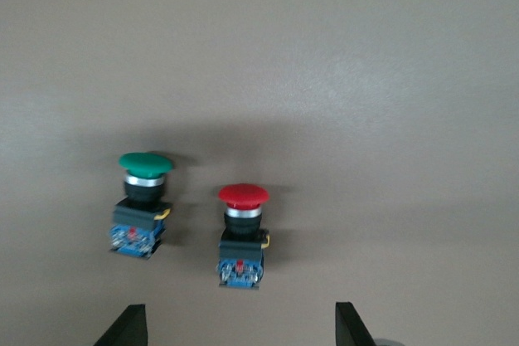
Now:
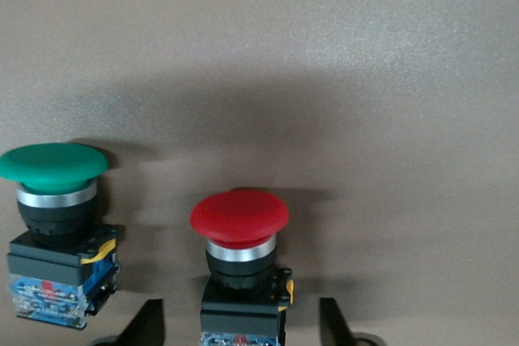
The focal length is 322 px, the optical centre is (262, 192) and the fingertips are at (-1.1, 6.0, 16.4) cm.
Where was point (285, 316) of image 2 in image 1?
[264, 254]
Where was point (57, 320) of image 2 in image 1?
[134, 253]
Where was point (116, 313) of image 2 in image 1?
[160, 258]
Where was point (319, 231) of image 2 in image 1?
[285, 209]
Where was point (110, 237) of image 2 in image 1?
[167, 207]
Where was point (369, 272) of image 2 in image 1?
[312, 233]
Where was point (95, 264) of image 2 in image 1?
[159, 221]
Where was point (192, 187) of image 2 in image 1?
[215, 182]
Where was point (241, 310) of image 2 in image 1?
[241, 246]
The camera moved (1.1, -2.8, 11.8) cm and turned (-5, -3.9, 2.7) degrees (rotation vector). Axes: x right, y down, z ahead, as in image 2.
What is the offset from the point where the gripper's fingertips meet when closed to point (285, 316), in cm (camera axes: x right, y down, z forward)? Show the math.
Same point in image 1: (264, 254)
Lens distortion: small
Corrected for the turn = (264, 254) rotated by (5, 3.9, -2.7) degrees = (288, 225)
Shift in y = 225 − 316 = -91 px
Pixels from centre = 225 − 192 = 33 px
Depth = (focal length × move down − pixels from centre × move ahead) ÷ shift = (322 × (-2.8) − 33 × 11.8) ÷ (-91) = (-901.6 − 389.4) ÷ (-91) = -1291 ÷ (-91) = 14.2 cm
Right of the camera = (x − centre x) × depth ÷ focal length = (285 − 262) × 14.2 ÷ 322 = 1.0 cm
Down from the camera = (y − centre y) × depth ÷ focal length = (316 − 192) × 14.2 ÷ 322 = 5.5 cm
Offset = (right, down, depth) − fingertips = (1.0, 5.5, 14.2) − (-1.1, 6.0, 16.4) = (2.1, -0.5, -2.2) cm
Would closing now pinch that exact spot? maybe
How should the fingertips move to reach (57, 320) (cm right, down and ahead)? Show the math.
Same point in image 1: (134, 253)
Lens distortion: small
Corrected for the turn = (134, 253) rotated by (5, 3.9, -2.7) degrees = (162, 228)
Shift in x = 162 − 57 = 105 px
Pixels from centre = 162 − 262 = -100 px
Depth = (focal length × move right − pixels from centre × move ahead) ÷ shift = (322 × 1.1 − (-100) × 11.8) ÷ 105 = (354.2 − (-1180)) ÷ 105 = 1534.2 ÷ 105 = 14.6 cm
Right of the camera = (x − centre x) × depth ÷ focal length = (57 − 262) × 14.6 ÷ 322 = -9.3 cm
Down from the camera = (y − centre y) × depth ÷ focal length = (320 − 192) × 14.6 ÷ 322 = 5.8 cm
Offset = (right, down, depth) − fingertips = (-9.3, 5.8, 14.6) − (-1.1, 6.0, 16.4) = (-8.2, -0.2, -1.8) cm
Would closing now pinch that exact spot? no
